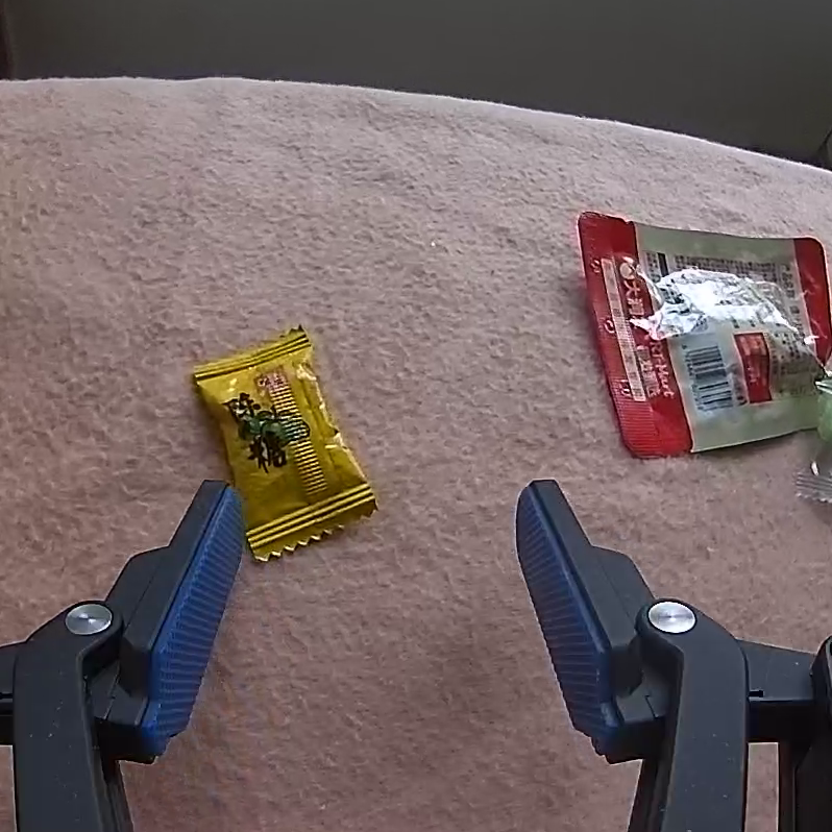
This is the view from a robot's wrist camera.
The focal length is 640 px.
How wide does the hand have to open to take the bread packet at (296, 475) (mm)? 24 millimeters
